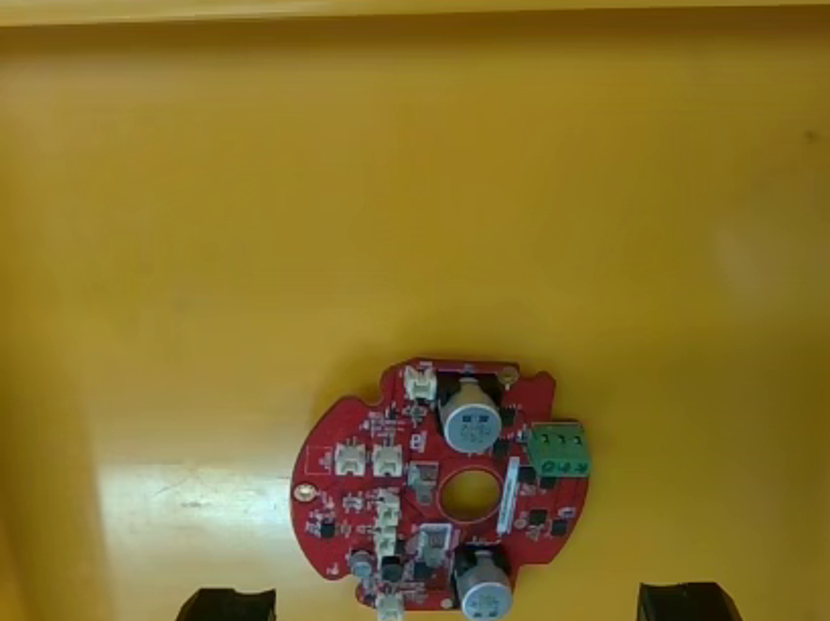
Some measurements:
Tell me how far it is between the red circuit board @ column 346, row 481 and the green connector @ column 563, row 449. I need it in centimetres. Return JSON.
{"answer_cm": 6.4}
What would you say the width of the green connector @ column 563, row 449 is in centimetres? Return JSON.
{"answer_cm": 1.8}
